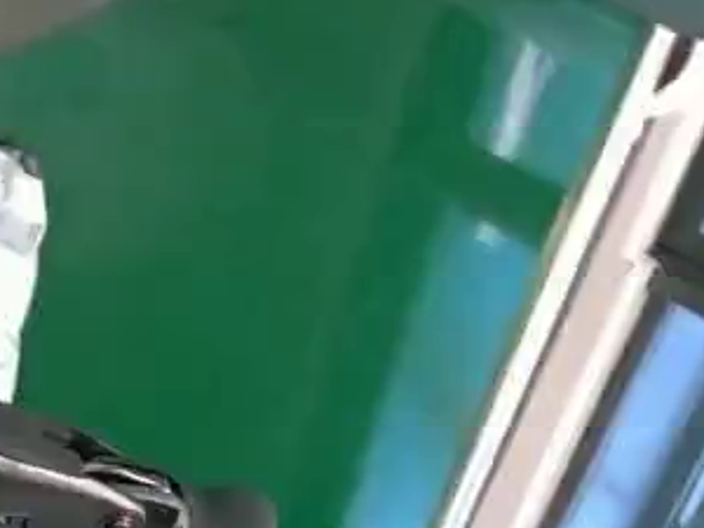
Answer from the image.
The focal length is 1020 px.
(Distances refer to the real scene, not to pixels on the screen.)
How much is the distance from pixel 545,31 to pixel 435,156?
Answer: about 9.9 centimeters
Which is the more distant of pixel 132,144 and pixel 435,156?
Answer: pixel 435,156
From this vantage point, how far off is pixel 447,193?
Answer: about 59.3 centimeters
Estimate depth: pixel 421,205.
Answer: about 57.8 centimeters
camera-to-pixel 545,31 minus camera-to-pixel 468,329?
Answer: about -11.5 centimeters
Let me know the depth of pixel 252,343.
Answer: about 52.0 centimeters
